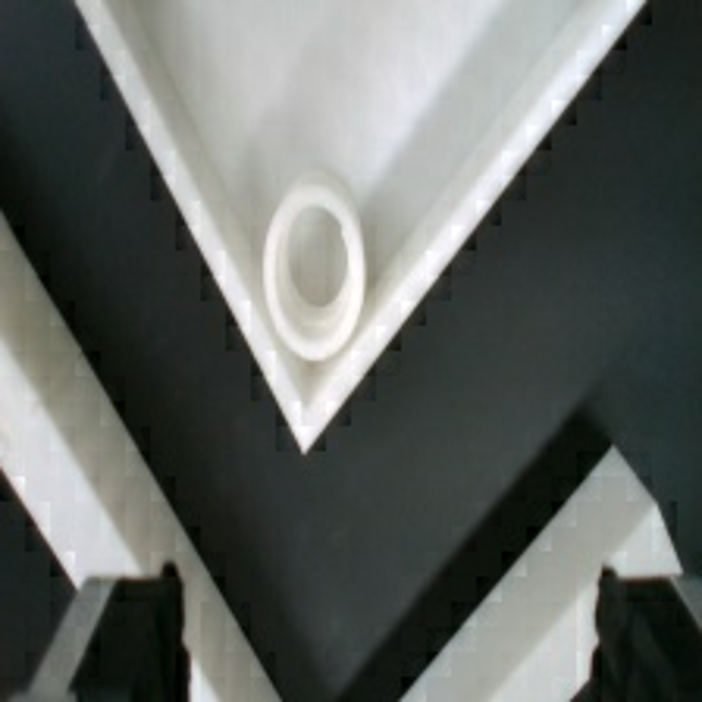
Question: How much distance separates the camera from the panel near <330, 111>? Spell it out.
Answer: Eighteen centimetres.

Question: Need depth of the spot at <195, 597> from the camera. Spell it out.
Answer: Nineteen centimetres.

Question: In this picture, how far from the camera is the spot at <51, 311>? Spell it out.
Answer: Eighteen centimetres.

